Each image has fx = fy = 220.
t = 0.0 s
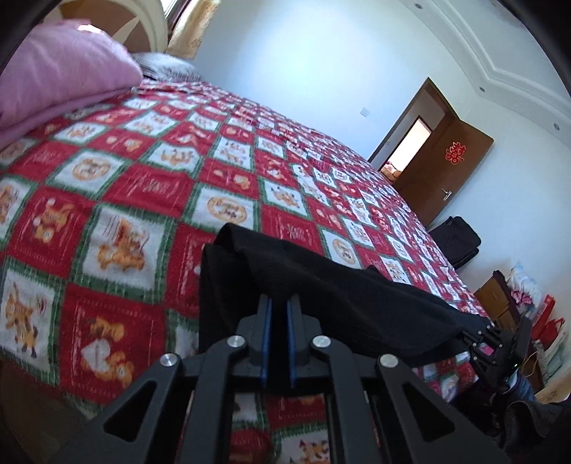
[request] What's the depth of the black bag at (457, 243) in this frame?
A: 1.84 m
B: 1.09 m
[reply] A
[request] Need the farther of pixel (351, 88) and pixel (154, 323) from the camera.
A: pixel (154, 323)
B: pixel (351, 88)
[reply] B
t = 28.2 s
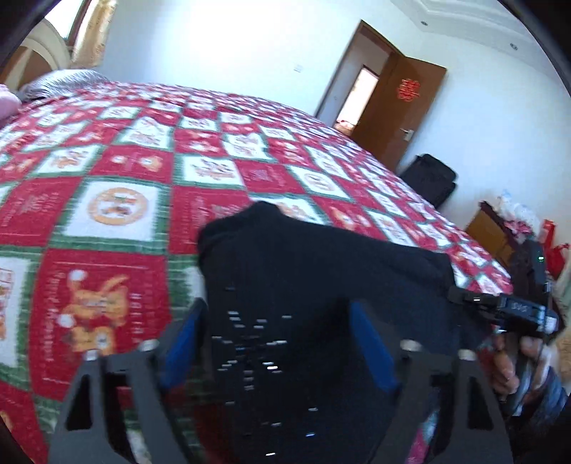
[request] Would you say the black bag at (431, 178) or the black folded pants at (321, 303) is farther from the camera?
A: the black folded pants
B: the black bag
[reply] B
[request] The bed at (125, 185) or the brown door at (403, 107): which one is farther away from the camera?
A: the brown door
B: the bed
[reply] A
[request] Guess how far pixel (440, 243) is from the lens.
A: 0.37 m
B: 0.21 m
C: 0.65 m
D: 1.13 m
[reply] A
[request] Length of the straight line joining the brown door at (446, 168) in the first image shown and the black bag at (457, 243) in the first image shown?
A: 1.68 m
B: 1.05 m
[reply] B
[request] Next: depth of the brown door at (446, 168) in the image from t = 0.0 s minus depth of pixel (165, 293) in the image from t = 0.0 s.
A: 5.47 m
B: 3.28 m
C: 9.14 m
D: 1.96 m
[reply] D
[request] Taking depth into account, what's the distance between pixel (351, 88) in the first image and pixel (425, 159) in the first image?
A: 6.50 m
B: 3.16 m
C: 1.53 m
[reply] C
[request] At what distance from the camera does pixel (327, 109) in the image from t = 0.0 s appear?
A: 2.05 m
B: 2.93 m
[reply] A
